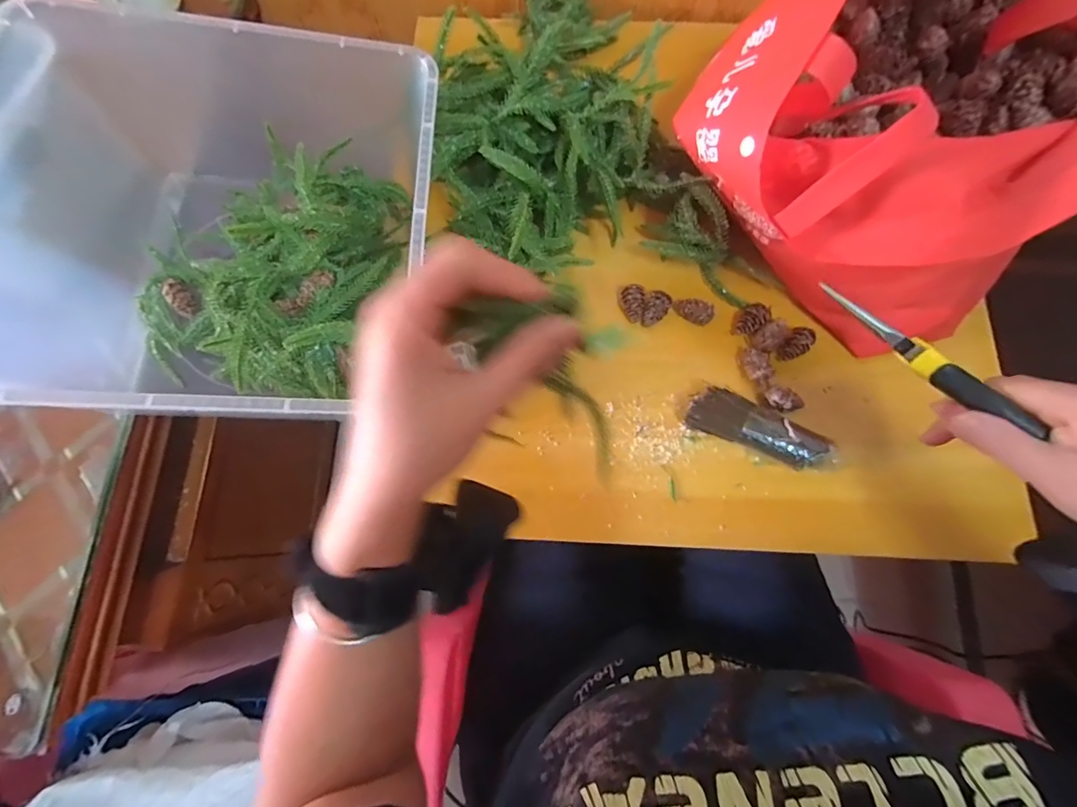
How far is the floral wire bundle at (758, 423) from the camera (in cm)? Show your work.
Opposite edges: (689, 401), (831, 456)
Physical size: about 13.3 cm
Apparent size = sqrt((831 - 689)^2 + (456 - 401)^2) = 152 px
Focal length: about 470 px
Depth = focal length * physical size / apparent size = 470 * 13.3 / 152 = 41.1 cm
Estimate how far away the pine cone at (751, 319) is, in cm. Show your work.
Opposite edges: (732, 319), (772, 319)
Physical size: about 3.8 cm
Apparent size = 772 - 732 = 40 px
Depth = focal length * physical size / apparent size = 470 * 3.8 / 40 = 44.6 cm
